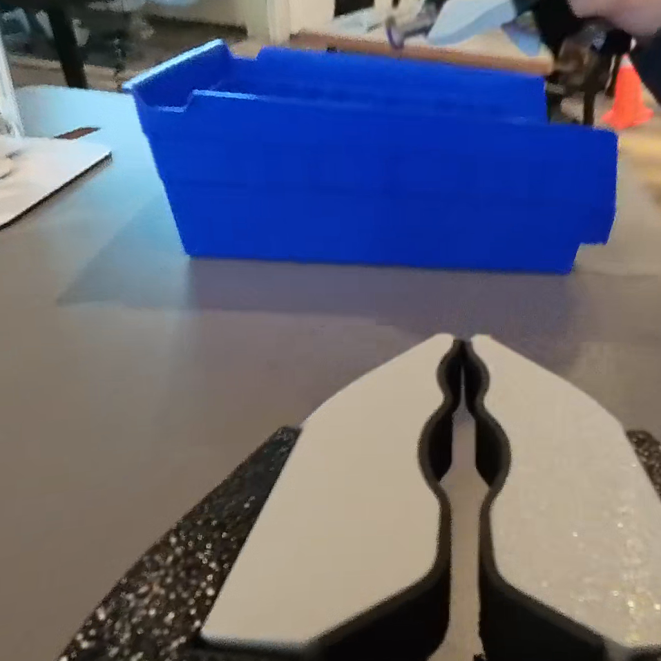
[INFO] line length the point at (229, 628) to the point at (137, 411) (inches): 8.6
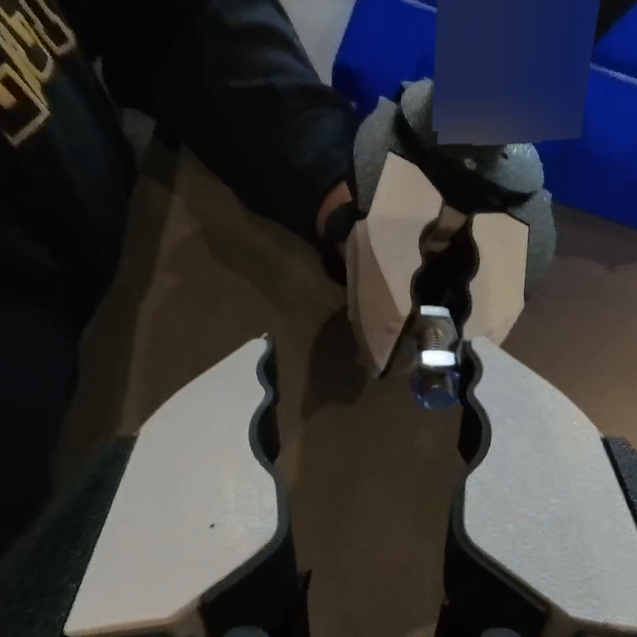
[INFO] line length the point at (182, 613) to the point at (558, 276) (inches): 12.9
